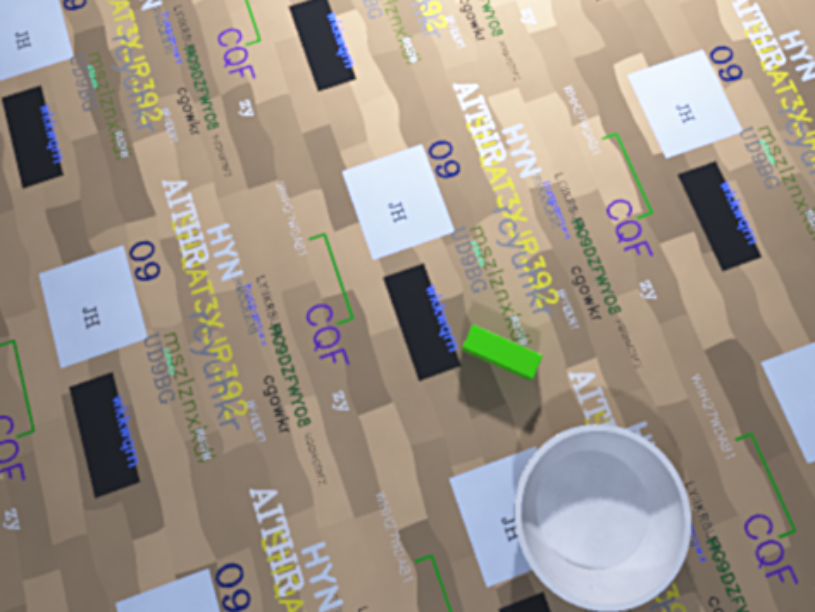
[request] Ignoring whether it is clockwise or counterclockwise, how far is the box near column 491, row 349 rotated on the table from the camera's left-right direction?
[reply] 24 deg
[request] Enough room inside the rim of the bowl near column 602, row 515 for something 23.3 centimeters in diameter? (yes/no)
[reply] no
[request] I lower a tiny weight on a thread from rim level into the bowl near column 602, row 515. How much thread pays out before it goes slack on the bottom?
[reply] 2.9 centimeters
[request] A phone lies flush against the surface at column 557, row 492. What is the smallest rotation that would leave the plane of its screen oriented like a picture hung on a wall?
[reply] 90 deg
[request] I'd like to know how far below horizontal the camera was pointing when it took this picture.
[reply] 82 deg
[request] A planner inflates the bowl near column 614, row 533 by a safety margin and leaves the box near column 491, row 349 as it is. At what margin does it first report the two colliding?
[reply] 4.3 centimeters
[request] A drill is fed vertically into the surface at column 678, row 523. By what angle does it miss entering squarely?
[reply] 69 deg
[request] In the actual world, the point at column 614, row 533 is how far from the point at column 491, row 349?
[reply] 16.2 centimeters
